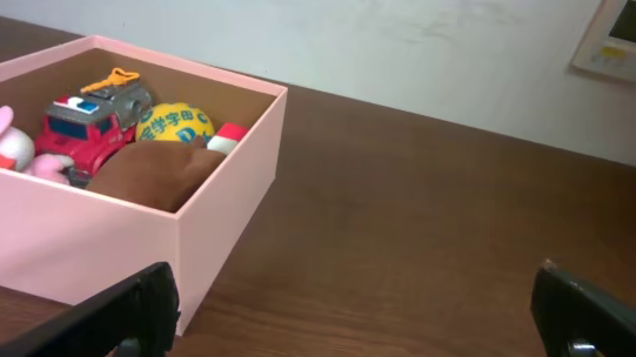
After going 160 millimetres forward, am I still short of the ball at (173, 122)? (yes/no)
Yes.
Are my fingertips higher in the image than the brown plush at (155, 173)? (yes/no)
No.
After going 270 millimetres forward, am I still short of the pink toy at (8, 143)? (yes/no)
No.
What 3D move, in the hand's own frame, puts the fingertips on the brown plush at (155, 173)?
Using the gripper's own axes, the move from the fingertips to the brown plush at (155, 173) is 13.7 centimetres to the left, 5.1 centimetres down and 14.9 centimetres forward.
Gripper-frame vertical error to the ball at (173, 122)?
For the arm to point straight at the ball at (173, 122), its up/down shift in the gripper's frame is 4.7 centimetres down.
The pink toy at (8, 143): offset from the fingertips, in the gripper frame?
The TCP reaches the pink toy at (8, 143) after a tool-frame translation of 21.8 centimetres to the left, 2.6 centimetres down and 14.0 centimetres forward.
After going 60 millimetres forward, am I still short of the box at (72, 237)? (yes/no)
Yes.
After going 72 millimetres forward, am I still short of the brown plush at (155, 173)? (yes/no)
Yes.
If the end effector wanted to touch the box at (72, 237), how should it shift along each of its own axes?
The hand-frame displacement from the fingertips to the box at (72, 237) is 15.5 centimetres to the left, 5.9 centimetres down and 9.1 centimetres forward.
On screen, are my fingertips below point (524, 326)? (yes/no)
No.
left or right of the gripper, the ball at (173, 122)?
Left.
